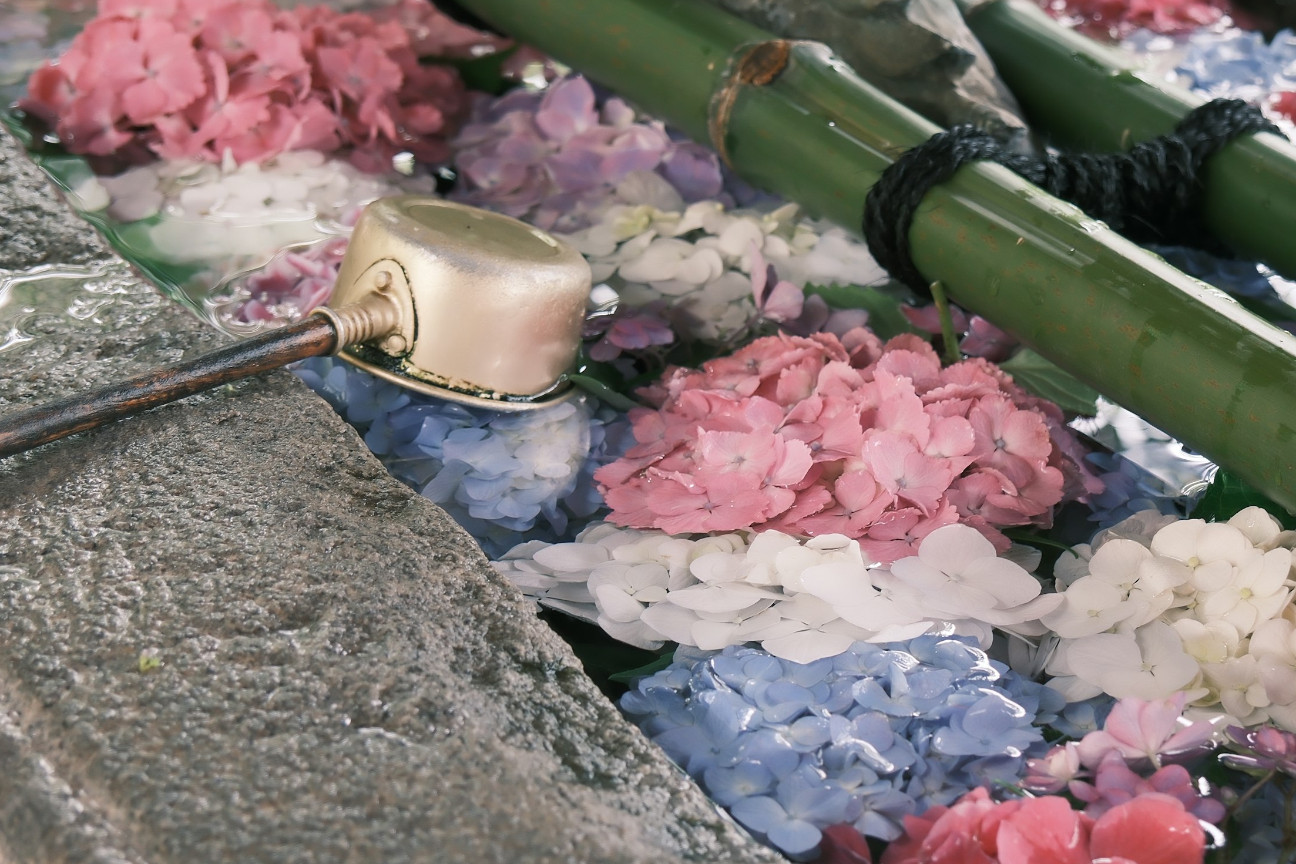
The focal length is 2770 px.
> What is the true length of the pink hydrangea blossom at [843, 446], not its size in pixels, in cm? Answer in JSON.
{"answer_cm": 16.1}
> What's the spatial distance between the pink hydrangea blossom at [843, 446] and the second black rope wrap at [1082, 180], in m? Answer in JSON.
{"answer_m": 0.153}
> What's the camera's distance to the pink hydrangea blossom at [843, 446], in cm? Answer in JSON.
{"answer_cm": 94.5}
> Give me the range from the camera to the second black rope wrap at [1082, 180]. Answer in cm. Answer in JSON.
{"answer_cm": 102.6}
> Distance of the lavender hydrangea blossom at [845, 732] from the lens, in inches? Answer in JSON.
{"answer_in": 33.5}
